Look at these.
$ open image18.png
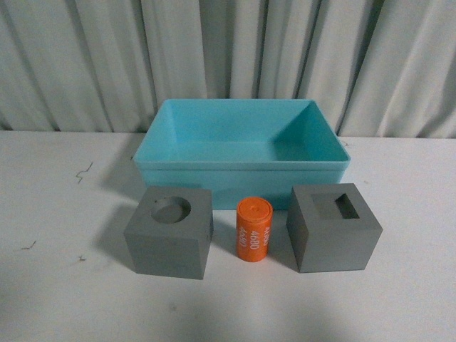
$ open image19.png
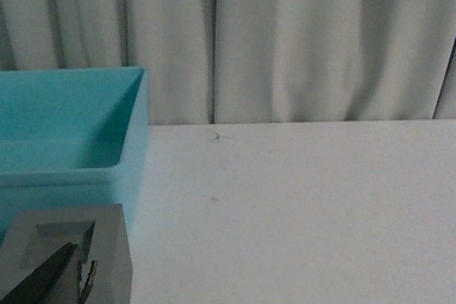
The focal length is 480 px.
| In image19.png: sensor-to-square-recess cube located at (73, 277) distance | 9.6cm |
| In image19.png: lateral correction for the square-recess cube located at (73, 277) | left |
